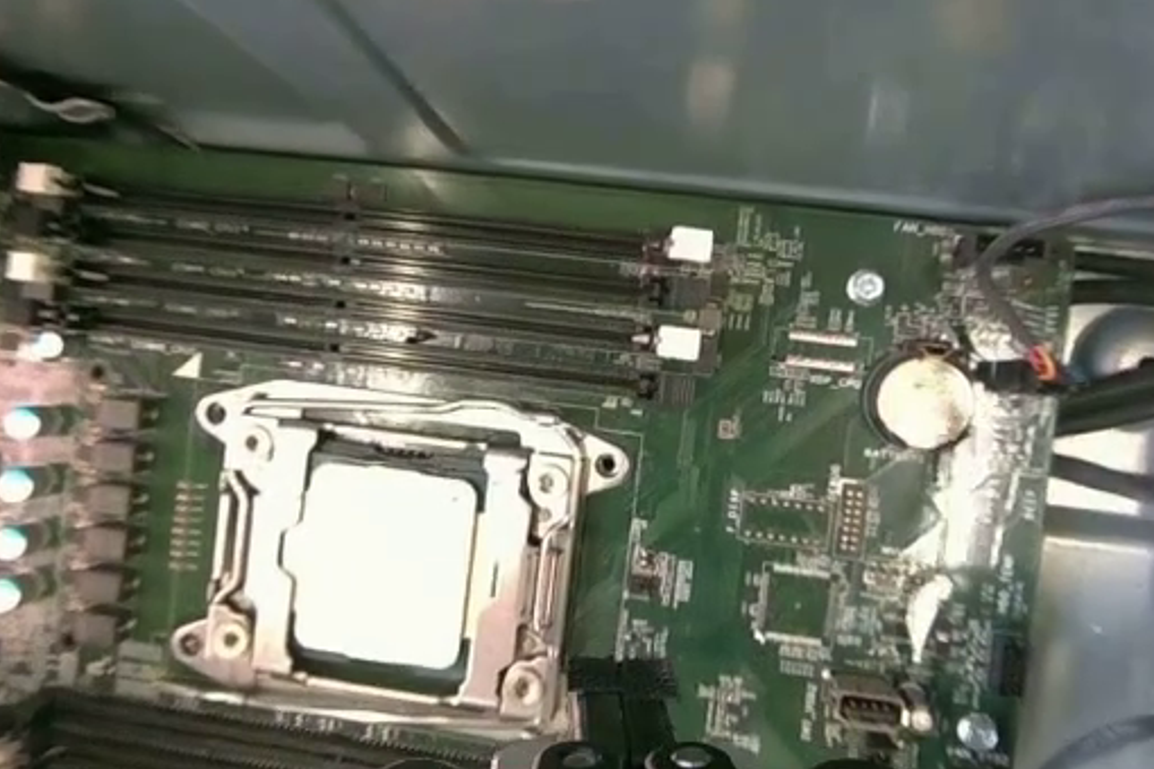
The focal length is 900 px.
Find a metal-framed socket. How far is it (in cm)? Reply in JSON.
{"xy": [240, 550], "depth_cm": 20.9}
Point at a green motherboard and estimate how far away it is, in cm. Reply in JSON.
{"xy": [795, 503], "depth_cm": 20.2}
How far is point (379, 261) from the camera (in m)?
0.211
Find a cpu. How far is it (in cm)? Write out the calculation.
Location: (388, 557)
Opposite edges: (365, 660), (389, 467)
Size in the image = sqrt((389 - 365)^2 + (660 - 467)^2) = 194 px
Actual size ≈ 4.4 cm
Depth = focal length * actual size / size in the image = 900 * 4.4 / 194 = 20.4 cm
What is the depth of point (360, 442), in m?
0.208
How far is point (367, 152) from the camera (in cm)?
20.9
